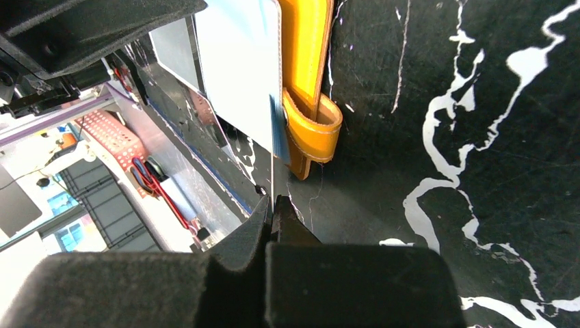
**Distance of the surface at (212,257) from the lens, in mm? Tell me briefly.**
From the lens, the surface at (212,257) is about 38mm away.

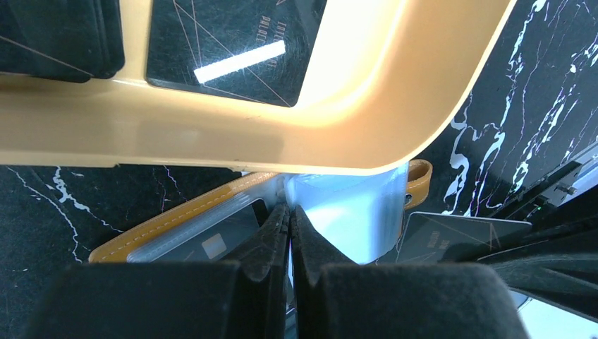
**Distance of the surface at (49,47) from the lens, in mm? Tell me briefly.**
From the lens, the surface at (49,47) is about 60mm away.

